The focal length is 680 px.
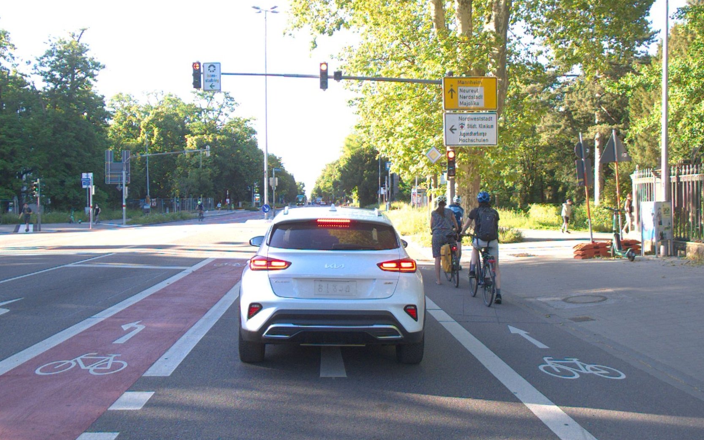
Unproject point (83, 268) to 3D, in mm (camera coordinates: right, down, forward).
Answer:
(-6178, 1067, 15707)

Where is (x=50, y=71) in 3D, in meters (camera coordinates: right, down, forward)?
(-27.89, -13.07, 62.65)

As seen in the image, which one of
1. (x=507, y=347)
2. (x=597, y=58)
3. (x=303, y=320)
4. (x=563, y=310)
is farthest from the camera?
(x=597, y=58)

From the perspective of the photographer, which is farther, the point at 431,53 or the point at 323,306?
the point at 431,53

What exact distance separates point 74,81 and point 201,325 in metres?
58.4

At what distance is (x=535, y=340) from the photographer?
26.3 ft

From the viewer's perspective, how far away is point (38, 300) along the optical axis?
10.8m

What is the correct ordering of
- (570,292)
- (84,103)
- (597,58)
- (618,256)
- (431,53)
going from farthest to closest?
(84,103) → (597,58) → (431,53) → (618,256) → (570,292)

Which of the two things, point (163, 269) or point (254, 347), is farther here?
point (163, 269)

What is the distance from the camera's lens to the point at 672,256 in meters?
15.9

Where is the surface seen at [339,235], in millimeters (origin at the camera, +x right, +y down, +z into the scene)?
(-116, 138, 6243)

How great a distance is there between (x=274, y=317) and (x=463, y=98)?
57.0 feet

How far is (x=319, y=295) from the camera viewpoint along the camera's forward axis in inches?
240

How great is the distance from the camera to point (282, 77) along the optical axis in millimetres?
22587

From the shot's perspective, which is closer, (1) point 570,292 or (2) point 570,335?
(2) point 570,335

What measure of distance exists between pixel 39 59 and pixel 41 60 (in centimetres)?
25

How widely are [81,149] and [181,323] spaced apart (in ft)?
205

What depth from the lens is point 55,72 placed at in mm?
60598

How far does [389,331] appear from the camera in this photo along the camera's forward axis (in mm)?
6099

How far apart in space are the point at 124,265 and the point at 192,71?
8183 millimetres

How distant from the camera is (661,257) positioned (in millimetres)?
15684

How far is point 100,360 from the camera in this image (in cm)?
678

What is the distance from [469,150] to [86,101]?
157ft
